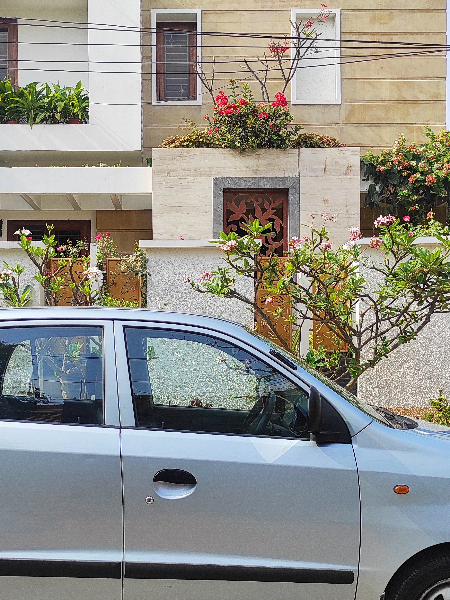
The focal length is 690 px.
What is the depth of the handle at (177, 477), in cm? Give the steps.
Edge pixels: (154, 475), (196, 480)
True span ≈ 16.6 cm
Span in pixels = sqrt((196 - 154)^2 + (480 - 475)^2) = 42 px
Distance from the camera = focal length * true span / span in pixels = 690 * 16.6 / 42 = 272.7 cm
